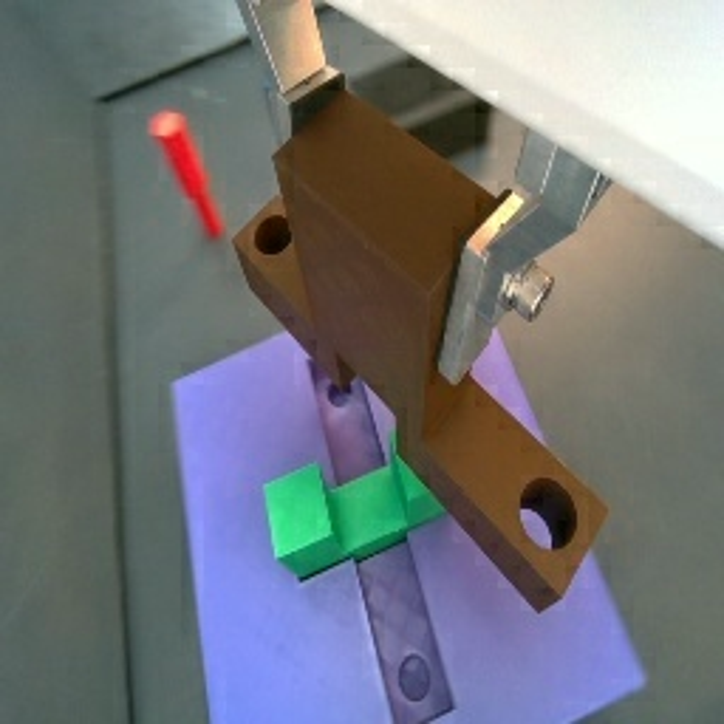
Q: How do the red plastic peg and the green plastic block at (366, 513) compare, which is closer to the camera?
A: the green plastic block
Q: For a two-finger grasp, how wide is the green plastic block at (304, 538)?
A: 3.0 centimeters
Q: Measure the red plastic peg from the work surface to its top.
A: 10.0 centimeters
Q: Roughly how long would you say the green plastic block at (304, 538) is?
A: 5.6 centimeters
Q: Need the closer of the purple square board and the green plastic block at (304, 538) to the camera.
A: the green plastic block
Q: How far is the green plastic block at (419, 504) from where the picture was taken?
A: 23.6 centimeters
